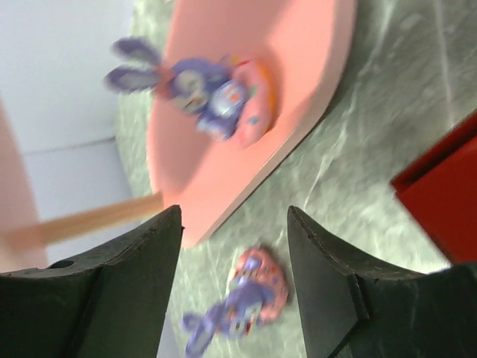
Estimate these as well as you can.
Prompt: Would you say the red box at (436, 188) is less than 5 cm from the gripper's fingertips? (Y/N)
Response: N

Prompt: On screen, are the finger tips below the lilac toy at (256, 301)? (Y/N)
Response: N

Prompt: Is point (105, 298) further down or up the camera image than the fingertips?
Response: down

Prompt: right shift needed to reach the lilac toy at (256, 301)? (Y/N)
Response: Y

